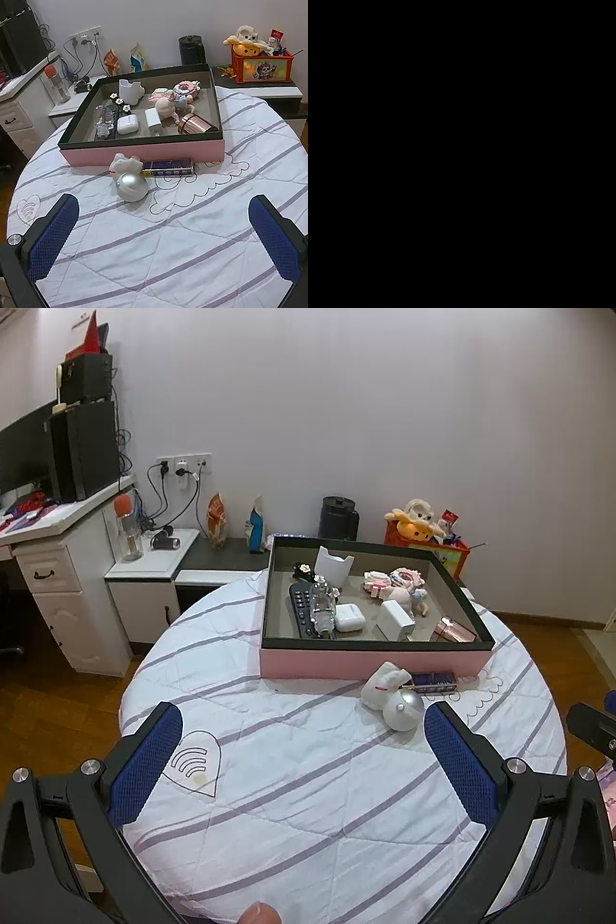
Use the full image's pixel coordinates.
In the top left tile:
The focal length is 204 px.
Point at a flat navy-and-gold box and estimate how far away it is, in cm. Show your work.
Location: (168, 168)
Edge pixels: (142, 169), (194, 166)
Apparent size = √((194 - 142)² + (169 - 166)²) = 52 px
Actual size ≈ 7.9 cm
Distance from the camera = focal length · actual size / apparent size = 204 · 7.9 / 52 = 31.0 cm
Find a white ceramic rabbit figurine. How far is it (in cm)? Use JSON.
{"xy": [127, 163], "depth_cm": 28.8}
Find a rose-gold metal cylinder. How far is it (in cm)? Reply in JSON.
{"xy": [196, 124], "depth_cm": 31.0}
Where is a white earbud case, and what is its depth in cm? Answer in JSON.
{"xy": [127, 124], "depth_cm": 38.1}
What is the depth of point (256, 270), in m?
0.178
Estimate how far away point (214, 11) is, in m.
0.959
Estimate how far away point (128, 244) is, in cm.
23.8
